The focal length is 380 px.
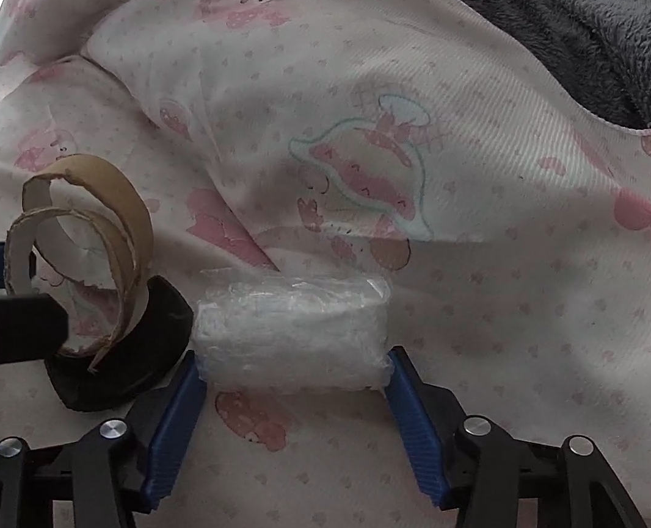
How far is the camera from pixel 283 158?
0.428ft

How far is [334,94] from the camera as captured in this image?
11.8 cm

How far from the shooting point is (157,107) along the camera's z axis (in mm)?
169

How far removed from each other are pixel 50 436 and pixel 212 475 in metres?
0.055

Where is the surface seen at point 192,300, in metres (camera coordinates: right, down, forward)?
(-0.049, 0.014, 0.133)

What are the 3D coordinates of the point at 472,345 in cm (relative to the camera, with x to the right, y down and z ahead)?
(4.8, 2.6, 11.4)

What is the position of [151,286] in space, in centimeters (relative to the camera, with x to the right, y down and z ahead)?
(-5.3, 0.7, 10.6)

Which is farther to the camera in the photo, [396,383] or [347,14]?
[347,14]

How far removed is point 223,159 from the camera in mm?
153

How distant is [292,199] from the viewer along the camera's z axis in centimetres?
13.7

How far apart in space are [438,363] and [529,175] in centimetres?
6.6

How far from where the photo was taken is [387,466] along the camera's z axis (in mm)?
112

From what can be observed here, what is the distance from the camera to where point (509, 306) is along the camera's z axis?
0.104 metres

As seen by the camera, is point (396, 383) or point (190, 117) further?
point (190, 117)

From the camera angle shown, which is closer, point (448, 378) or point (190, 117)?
point (448, 378)

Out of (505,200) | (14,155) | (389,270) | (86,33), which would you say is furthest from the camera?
(86,33)

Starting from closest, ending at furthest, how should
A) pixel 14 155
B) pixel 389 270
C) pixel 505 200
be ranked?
pixel 505 200
pixel 389 270
pixel 14 155

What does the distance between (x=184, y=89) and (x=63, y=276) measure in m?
0.100

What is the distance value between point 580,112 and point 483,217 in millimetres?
111

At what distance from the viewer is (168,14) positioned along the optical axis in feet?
0.555

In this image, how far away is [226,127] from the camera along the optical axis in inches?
5.63

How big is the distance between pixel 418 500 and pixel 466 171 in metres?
0.106

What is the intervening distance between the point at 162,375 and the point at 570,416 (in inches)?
4.99
